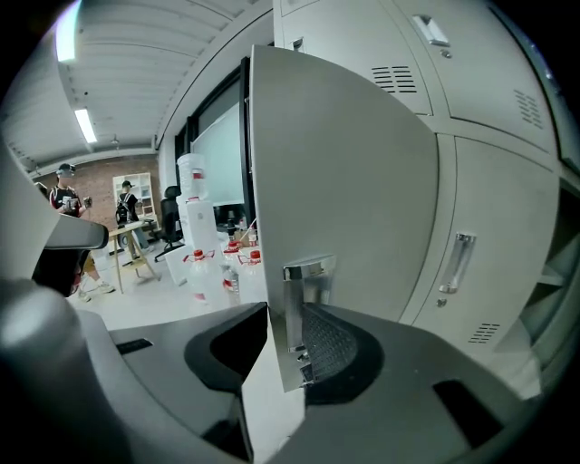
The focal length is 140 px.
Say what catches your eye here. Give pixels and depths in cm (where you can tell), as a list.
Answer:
- chrome handle (294,313): 10.8 cm
- door (335,182)

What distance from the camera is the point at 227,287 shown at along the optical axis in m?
0.95

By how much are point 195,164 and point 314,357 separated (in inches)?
62.30

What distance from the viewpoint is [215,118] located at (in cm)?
158.3

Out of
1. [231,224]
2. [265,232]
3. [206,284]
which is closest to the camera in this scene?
[265,232]

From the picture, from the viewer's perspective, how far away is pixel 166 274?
4.696ft

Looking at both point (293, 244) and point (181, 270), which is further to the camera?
point (181, 270)

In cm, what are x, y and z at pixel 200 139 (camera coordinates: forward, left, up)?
(183.7, 147.8, 164.1)

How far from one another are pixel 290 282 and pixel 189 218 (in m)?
1.37

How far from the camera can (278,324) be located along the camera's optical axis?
0.351ft

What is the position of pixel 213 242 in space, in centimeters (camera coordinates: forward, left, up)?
(132.4, 76.5, -7.9)

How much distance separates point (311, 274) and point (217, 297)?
102.7 centimetres

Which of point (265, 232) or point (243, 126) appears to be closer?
point (265, 232)

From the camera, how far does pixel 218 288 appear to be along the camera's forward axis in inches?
35.15

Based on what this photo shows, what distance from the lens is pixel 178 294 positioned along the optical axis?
42.64 inches

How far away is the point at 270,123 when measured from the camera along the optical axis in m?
0.07

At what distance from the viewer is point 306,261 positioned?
102 millimetres

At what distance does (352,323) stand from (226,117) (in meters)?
2.22
